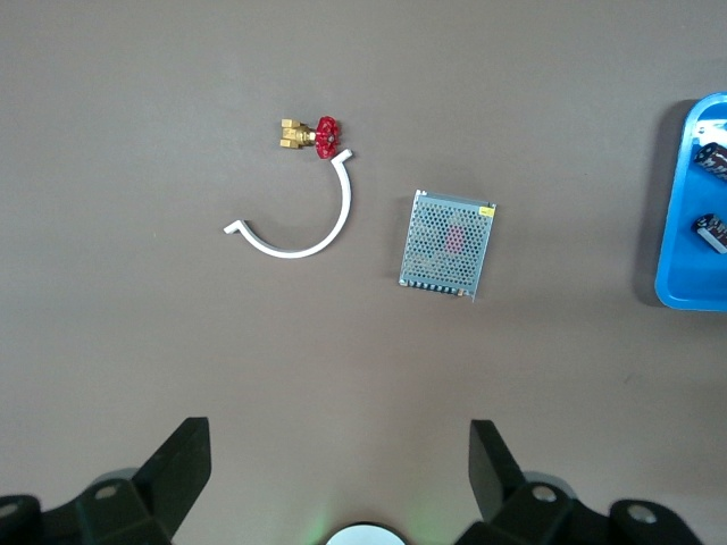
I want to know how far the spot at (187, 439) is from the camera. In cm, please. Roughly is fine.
The spot at (187, 439) sits about 13 cm away.
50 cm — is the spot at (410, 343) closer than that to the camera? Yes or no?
No.
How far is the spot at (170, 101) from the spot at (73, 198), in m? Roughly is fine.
approx 0.20 m
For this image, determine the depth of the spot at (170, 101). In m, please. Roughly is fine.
Around 0.58 m.
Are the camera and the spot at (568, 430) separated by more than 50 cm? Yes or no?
Yes.
